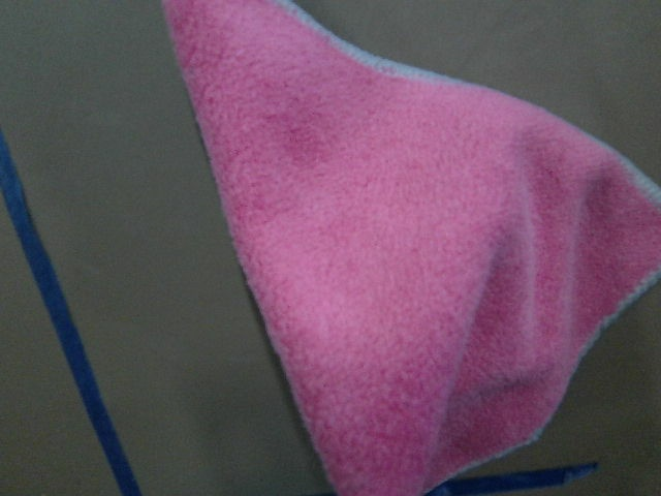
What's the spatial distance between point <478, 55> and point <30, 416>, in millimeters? ~243 mm
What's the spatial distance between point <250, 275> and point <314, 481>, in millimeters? ~113 mm
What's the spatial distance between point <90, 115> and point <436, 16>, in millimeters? ~129 mm
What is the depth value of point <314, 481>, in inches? ~8.8 in
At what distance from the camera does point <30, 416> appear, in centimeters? ~21.9 cm
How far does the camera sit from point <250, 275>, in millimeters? ~175 mm
